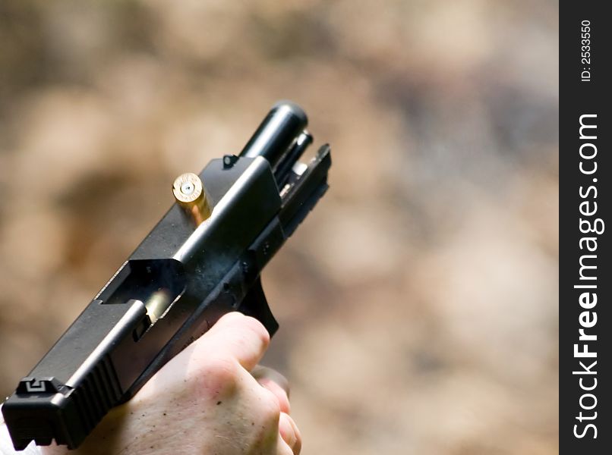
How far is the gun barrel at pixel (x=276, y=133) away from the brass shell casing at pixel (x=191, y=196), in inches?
approx. 2.8 inches
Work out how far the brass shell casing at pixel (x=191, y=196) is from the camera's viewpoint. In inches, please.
approx. 15.3 inches
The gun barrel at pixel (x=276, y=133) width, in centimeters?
approx. 1.4 centimeters
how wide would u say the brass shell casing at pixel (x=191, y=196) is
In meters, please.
approx. 0.010 meters
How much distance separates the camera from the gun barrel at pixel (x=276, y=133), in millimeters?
approx. 449 millimeters
